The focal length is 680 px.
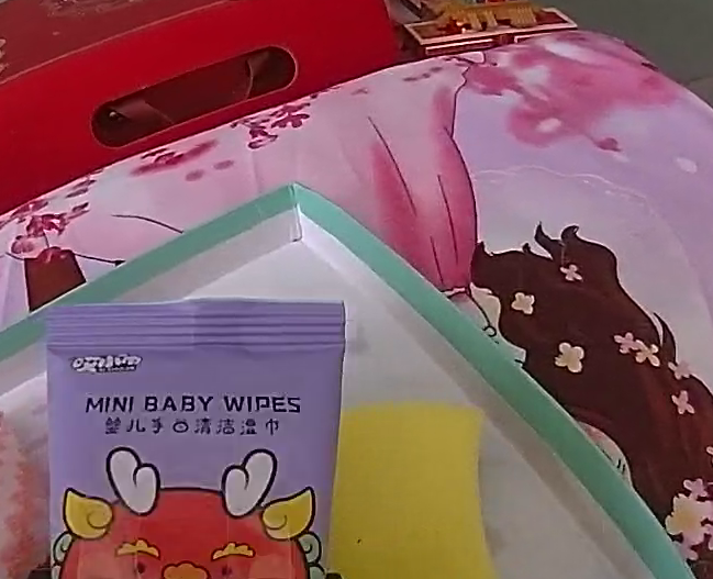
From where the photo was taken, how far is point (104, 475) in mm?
107

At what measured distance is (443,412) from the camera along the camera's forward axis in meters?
0.210

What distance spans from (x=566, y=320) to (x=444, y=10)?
0.403 m

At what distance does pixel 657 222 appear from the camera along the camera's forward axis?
315 mm

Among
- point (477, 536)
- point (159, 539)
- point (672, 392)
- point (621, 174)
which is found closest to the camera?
point (159, 539)

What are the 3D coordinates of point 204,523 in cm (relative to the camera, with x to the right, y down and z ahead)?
(-2.4, 3.8, 10.4)

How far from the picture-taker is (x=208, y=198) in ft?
1.128

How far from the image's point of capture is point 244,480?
0.111 metres

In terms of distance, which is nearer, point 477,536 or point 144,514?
point 144,514

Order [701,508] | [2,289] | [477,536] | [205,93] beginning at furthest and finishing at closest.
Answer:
[205,93] > [2,289] > [701,508] > [477,536]

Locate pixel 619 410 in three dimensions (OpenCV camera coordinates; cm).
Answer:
(10.2, 4.1, 24.1)

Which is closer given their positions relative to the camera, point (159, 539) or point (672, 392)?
point (159, 539)

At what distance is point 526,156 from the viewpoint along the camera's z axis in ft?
1.155

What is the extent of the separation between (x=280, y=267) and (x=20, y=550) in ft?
0.564

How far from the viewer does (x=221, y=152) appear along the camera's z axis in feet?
1.229

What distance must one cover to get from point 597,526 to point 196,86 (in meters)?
0.387

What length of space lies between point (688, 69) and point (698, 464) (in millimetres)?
1183

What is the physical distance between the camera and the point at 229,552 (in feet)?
0.335

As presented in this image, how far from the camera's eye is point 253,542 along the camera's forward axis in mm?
104

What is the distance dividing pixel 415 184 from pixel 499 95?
107mm

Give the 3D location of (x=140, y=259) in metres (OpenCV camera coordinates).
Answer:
(-0.091, -0.014, 0.277)

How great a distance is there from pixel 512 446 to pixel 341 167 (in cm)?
17.8

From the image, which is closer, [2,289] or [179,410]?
[179,410]
